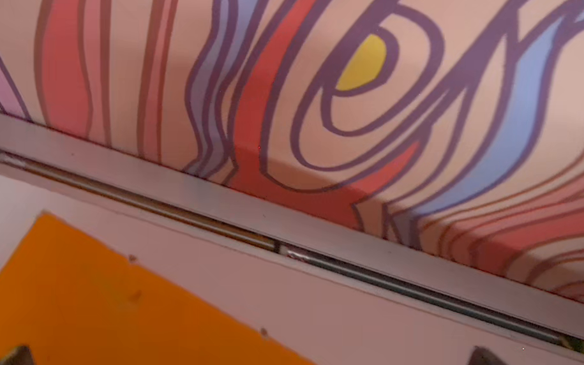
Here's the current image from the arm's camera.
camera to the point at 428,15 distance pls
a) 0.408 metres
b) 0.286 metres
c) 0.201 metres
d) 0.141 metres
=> d
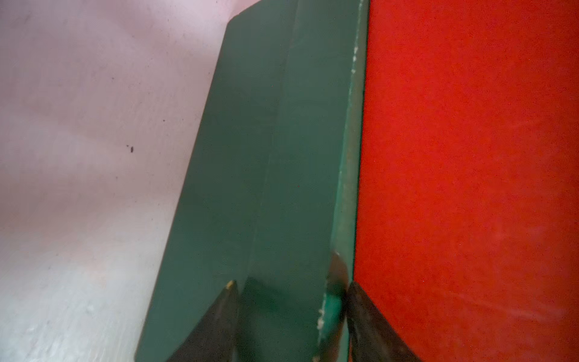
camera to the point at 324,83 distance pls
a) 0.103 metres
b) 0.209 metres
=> a
